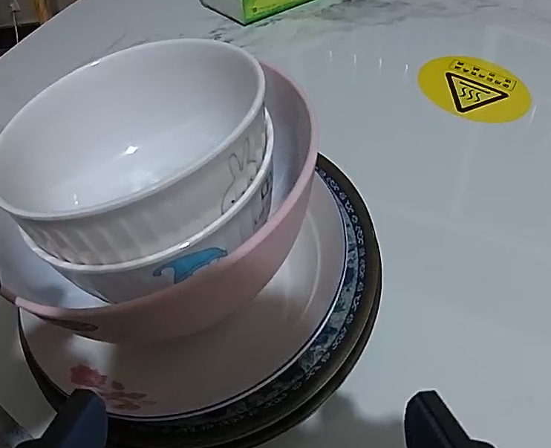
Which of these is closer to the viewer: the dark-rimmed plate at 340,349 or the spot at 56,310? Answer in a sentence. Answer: Of the dark-rimmed plate at 340,349 and the spot at 56,310, nearest the camera position is the spot at 56,310.
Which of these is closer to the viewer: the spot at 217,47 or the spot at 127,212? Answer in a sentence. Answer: Of the spot at 217,47 and the spot at 127,212, nearest the camera position is the spot at 127,212.
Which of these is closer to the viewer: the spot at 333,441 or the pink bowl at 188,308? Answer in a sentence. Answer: Of the spot at 333,441 and the pink bowl at 188,308, nearest the camera position is the pink bowl at 188,308.
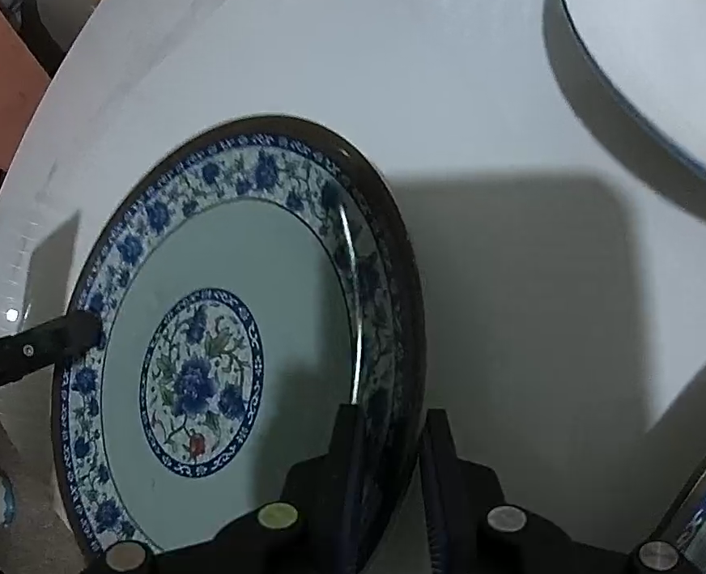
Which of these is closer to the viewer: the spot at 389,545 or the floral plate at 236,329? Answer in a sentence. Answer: Of the spot at 389,545 and the floral plate at 236,329, nearest the camera position is the spot at 389,545.
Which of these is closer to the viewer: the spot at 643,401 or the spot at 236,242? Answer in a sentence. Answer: Of the spot at 643,401 and the spot at 236,242, nearest the camera position is the spot at 643,401.
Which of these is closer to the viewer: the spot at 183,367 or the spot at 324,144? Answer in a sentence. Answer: Of the spot at 183,367 and the spot at 324,144, nearest the camera position is the spot at 324,144.
